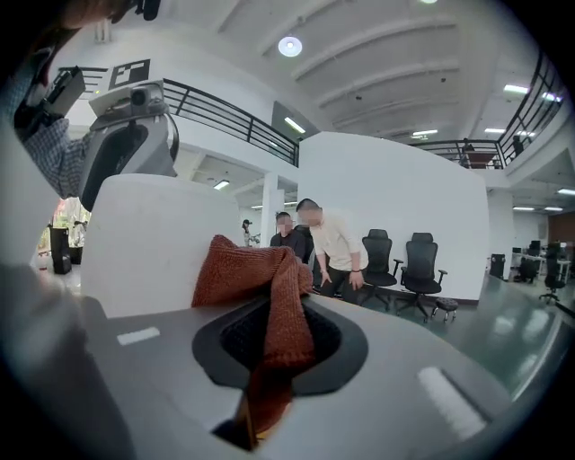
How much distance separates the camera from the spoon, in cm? no spoon in this image
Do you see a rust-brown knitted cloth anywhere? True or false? true
